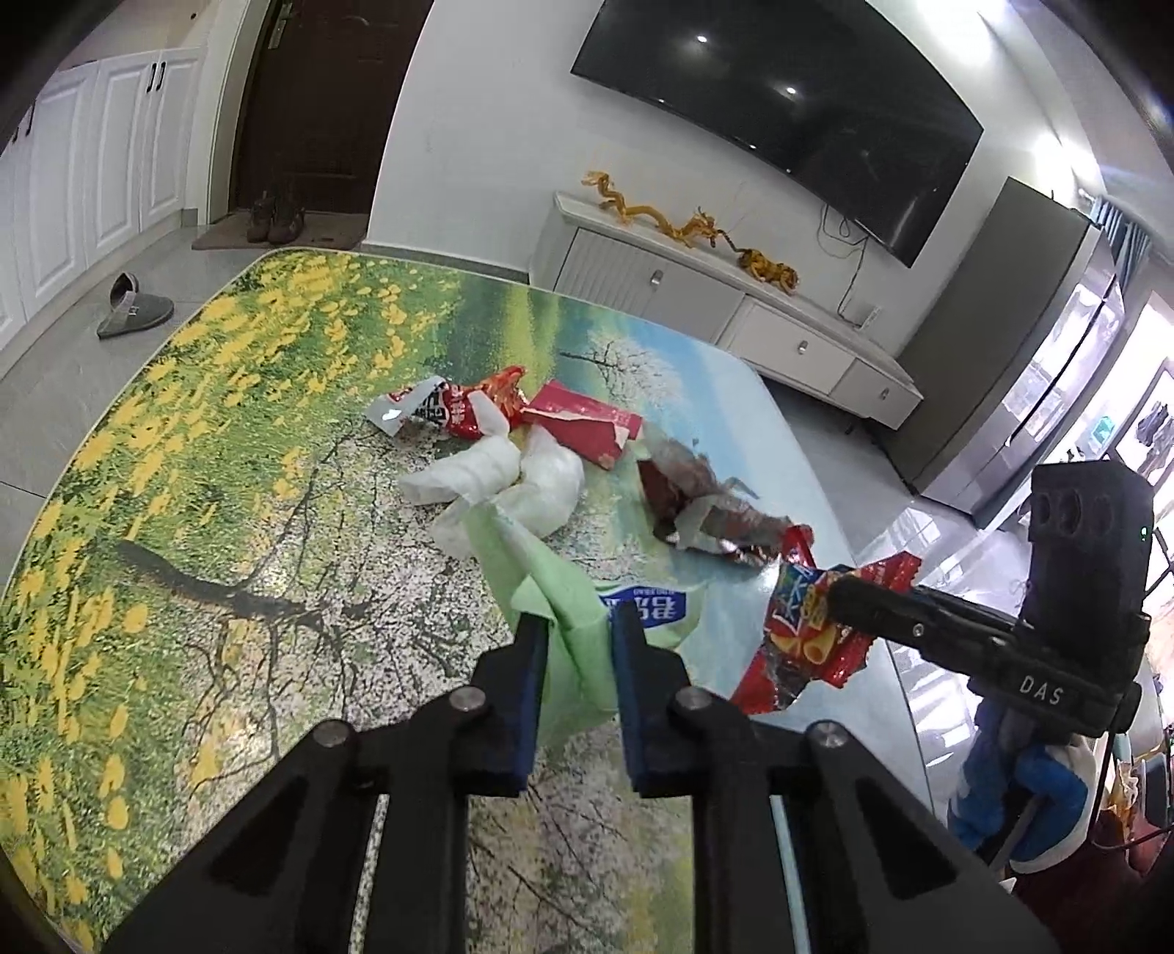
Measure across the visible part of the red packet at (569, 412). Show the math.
Physical span: about 6.2 cm
Edge pixels: (537, 395), (625, 443)
Span in pixels = sqrt((625 - 537)^2 + (443 - 395)^2) = 100 px
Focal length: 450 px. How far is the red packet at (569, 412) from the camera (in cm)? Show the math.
Depth = focal length * physical span / span in pixels = 450 * 6.2 / 100 = 27.9 cm
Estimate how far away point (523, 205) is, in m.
1.257
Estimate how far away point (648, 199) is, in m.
1.265
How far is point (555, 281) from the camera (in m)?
1.201
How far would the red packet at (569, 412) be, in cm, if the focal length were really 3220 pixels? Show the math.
Depth = focal length * physical span / span in pixels = 3220 * 6.2 / 100 = 199.6 cm
